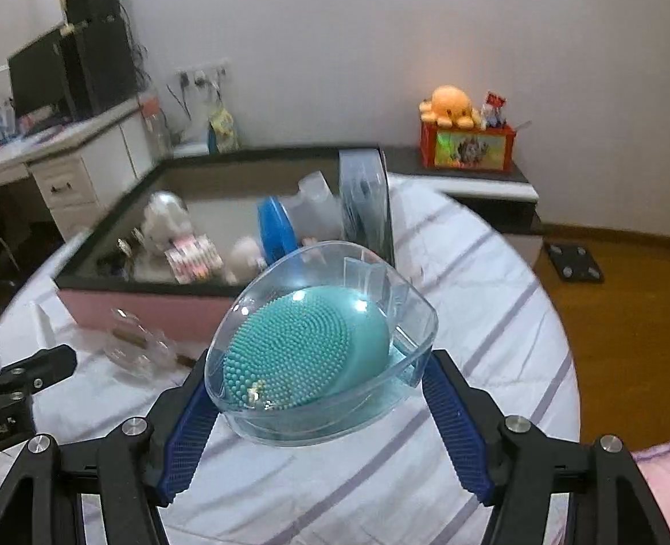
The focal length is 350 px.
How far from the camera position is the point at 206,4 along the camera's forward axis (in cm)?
98.1

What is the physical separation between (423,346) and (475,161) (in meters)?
1.18

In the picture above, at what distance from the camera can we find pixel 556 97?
1079mm

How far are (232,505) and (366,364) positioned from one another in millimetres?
133

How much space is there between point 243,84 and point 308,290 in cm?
136.0

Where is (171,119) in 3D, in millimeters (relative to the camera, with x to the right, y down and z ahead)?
(-695, -654, 1296)

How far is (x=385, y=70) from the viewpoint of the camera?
1.13 meters

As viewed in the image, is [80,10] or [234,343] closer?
[234,343]

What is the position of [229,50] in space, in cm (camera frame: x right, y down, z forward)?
(-39.3, -84.2, 111.0)

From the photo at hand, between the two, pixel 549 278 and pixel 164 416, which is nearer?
pixel 164 416

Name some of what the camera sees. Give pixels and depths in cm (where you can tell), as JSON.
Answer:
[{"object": "clear glass bottle", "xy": [138, 341]}, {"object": "orange plush", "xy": [450, 105], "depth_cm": 101.1}, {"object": "teal brush", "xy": [313, 350], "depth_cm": 9.7}]

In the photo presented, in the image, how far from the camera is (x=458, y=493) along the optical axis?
0.15 m

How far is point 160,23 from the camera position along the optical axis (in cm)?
102.4

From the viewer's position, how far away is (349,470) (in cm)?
17.1

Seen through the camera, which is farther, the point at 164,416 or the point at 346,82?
the point at 346,82

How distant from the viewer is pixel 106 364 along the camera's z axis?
227mm

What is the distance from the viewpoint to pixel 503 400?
194 millimetres

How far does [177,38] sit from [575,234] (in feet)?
6.50
